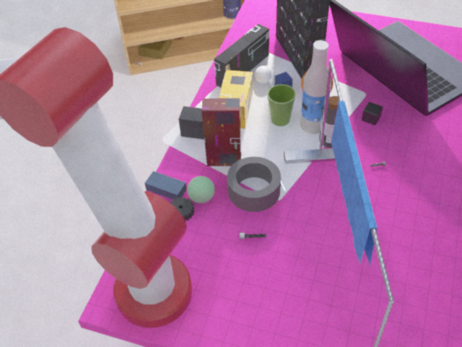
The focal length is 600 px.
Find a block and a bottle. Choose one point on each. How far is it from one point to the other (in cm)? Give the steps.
Block: at (372, 113), depth: about 137.9 cm
Bottle: at (315, 90), depth: about 128.8 cm
Offset across the image: about 15.0 cm
Depth offset = 137.9 - 128.8 = 9.1 cm
Total distance = sqrt(offset across the image^2 + depth offset^2) = sqrt(15.0^2 + 9.1^2) = 17.5 cm
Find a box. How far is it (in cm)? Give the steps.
Position in the image: (221, 131)
Opposite edges: (203, 132), (240, 131)
Apparent span = sqrt((240 - 203)^2 + (132 - 131)^2) = 37 px
Actual span: about 7.7 cm
Distance from the camera = focal length * actual span / apparent span = 600 * 7.7 / 37 = 124.9 cm
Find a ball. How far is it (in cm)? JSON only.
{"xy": [263, 74], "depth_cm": 147.9}
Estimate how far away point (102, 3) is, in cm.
284.9
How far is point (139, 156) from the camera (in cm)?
220.0
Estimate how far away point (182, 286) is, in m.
1.102
